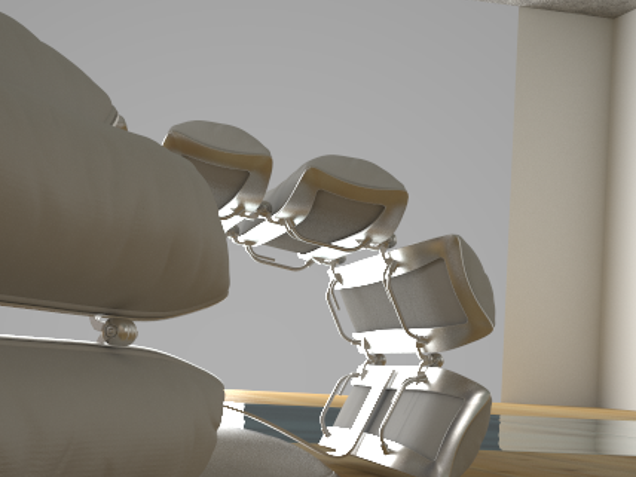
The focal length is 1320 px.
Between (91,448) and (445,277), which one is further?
(445,277)

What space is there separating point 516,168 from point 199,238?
24.3 feet

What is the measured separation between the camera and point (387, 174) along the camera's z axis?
152 centimetres

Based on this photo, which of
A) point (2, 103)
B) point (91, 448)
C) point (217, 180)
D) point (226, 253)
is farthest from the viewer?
point (217, 180)

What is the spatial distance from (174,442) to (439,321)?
707 millimetres

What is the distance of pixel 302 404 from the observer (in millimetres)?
5104

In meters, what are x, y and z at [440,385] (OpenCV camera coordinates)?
(0.14, 0.17, 1.55)

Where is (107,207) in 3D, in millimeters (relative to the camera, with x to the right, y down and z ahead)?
(-130, -19, 809)

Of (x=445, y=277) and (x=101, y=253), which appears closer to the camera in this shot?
(x=101, y=253)

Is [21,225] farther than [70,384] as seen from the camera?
No

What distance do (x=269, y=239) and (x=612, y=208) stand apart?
6777 millimetres

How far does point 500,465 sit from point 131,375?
1.31m

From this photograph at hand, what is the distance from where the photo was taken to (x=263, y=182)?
4.90 feet

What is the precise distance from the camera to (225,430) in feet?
5.35

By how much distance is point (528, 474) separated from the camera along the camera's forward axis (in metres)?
1.94

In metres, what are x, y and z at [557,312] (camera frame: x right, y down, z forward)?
(1.48, 0.46, 8.24)

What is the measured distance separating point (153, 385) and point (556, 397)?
7.50 meters

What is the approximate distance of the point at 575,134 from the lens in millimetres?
8371

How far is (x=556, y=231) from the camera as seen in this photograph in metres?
8.28

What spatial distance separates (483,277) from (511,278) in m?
6.71

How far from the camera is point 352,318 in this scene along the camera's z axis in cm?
196

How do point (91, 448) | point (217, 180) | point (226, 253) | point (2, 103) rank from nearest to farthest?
1. point (2, 103)
2. point (91, 448)
3. point (226, 253)
4. point (217, 180)

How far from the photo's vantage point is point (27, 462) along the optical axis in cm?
72
